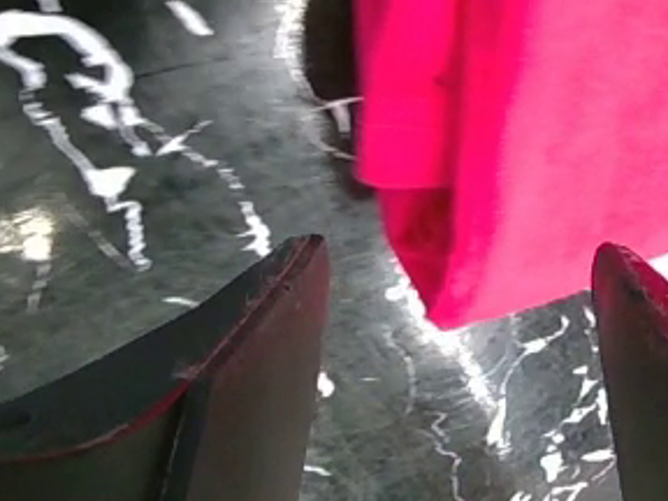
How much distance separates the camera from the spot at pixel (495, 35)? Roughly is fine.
16 cm

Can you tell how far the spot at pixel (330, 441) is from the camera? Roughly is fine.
27 cm

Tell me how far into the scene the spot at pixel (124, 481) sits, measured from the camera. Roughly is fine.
7 cm

